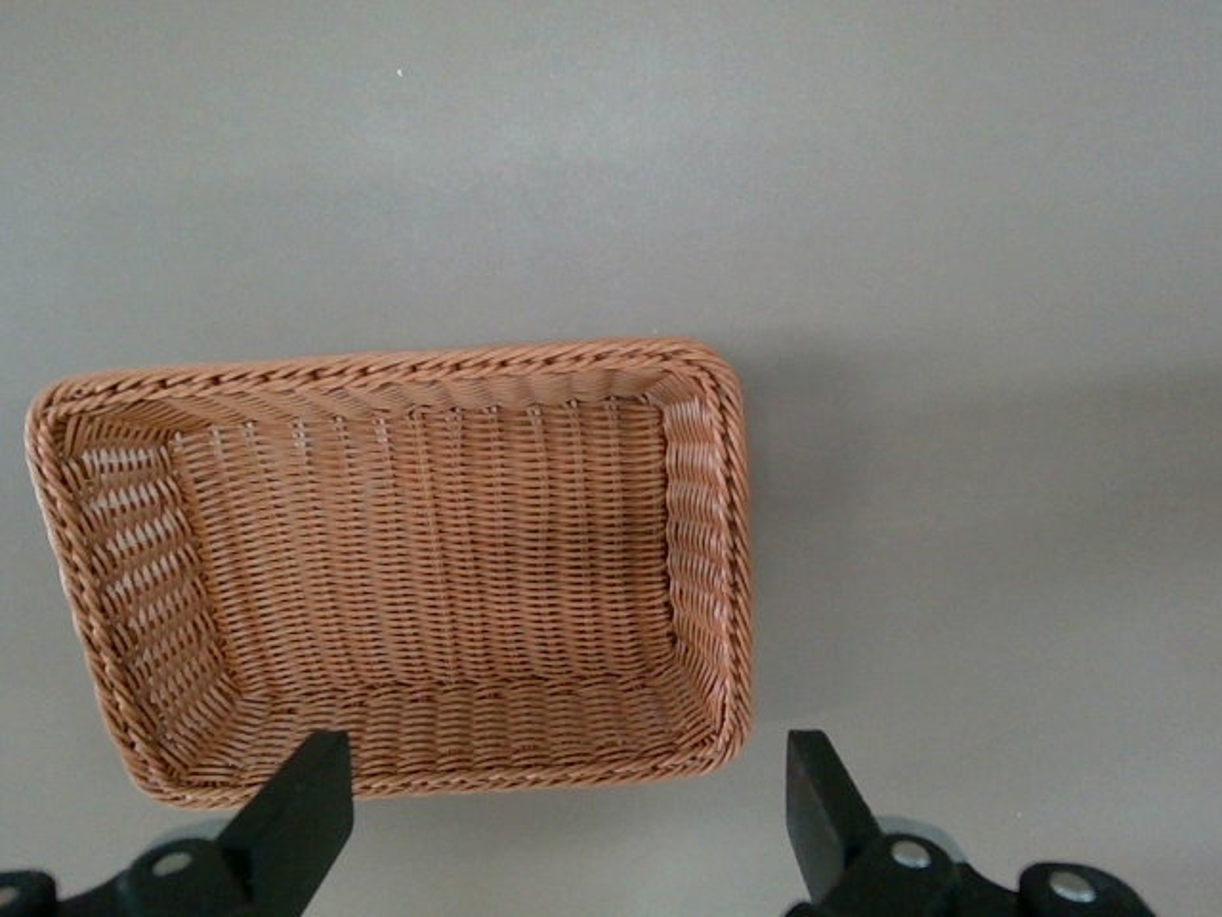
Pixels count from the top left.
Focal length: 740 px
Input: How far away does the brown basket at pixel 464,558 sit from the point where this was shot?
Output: That's 428 mm.
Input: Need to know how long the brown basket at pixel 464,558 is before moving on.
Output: Looks like 338 mm.
